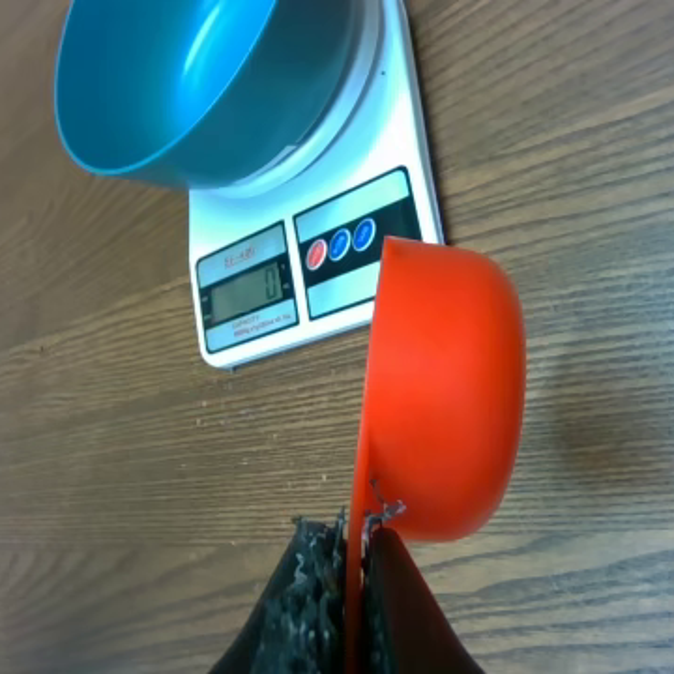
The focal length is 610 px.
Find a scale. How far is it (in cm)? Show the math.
Pixel: (291, 227)
Edges: (200, 346), (420, 100)
Apparent span = sqrt((420 - 200)^2 + (346 - 100)^2) = 330 px
True span: about 17.3 cm
Depth = focal length * true span / apparent span = 610 * 17.3 / 330 = 32.0 cm
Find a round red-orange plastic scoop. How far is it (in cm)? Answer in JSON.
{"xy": [446, 371], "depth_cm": 10.4}
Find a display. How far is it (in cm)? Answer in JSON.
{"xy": [249, 291], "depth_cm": 32.1}
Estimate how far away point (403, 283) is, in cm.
11.1
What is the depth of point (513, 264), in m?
0.258
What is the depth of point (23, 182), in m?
0.552
